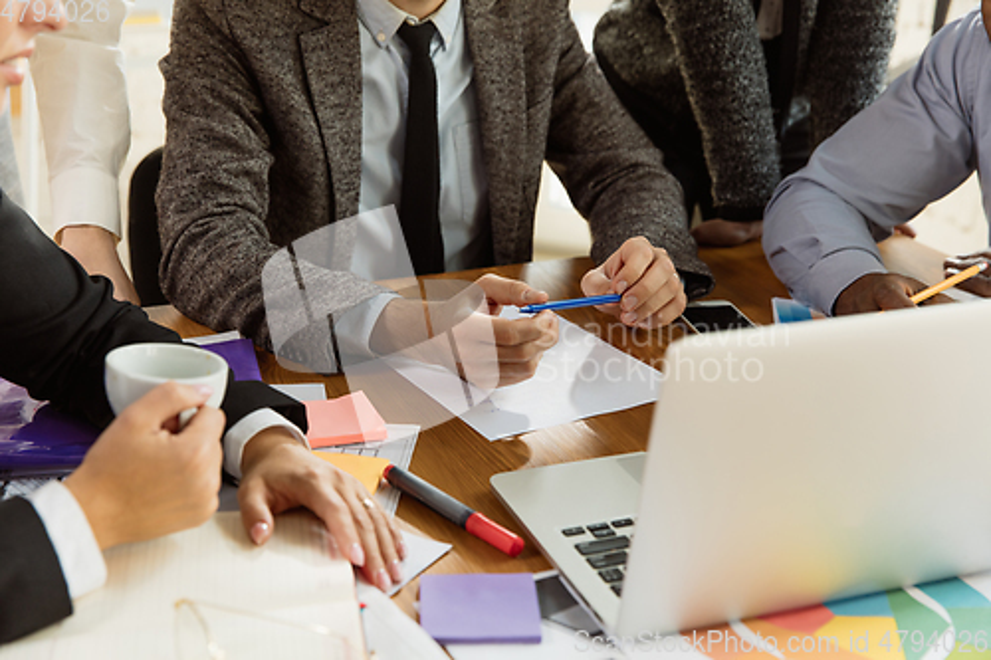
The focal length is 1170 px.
(1) what depth is the white coffee mug at
Report lengths in meters. Roughly is fine. Answer in JSON.
Solution: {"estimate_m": 0.84}
(2) what depth is the red pen at x=454, y=510 at
Report lengths in meters. Roughly is fine. Answer in JSON.
Solution: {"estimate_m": 0.92}
(3) what depth is the purple sticky note at x=480, y=609 at
Report lengths in meters. Roughly is fine. Answer in JSON.
Solution: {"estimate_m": 0.82}
(4) what depth is the black tie at
Report lengths in meters. Roughly is fine. Answer in JSON.
Solution: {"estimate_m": 1.55}
(5) What is the longest measurement of the purple sticky note at x=480, y=609 (meters)? Roughly is fine. Answer in JSON.
Solution: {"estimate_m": 0.08}
(6) how far away is the red pen at x=454, y=510 from the black tie at x=421, y=157
Report lengths in meters. Roughly is fine. Answer in JSON.
Solution: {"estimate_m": 0.73}
